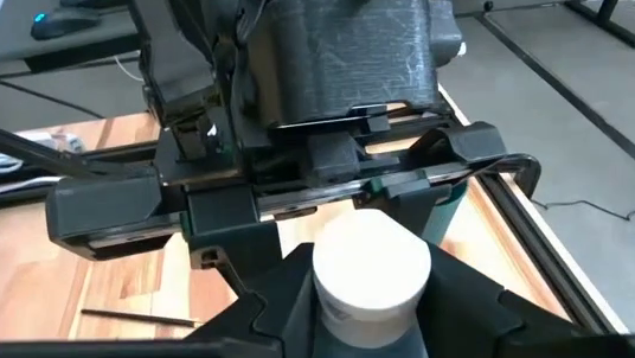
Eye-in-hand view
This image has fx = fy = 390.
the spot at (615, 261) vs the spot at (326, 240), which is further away The spot at (615, 261)
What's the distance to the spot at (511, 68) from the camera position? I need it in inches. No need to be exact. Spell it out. Ninety inches
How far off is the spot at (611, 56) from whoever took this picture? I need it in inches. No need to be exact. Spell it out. Ninety-one inches
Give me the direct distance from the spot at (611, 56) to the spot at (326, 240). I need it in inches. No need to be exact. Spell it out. One hundred seventeen inches
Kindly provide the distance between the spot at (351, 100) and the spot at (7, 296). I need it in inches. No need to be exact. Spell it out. Twenty inches
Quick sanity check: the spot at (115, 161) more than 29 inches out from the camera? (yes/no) No
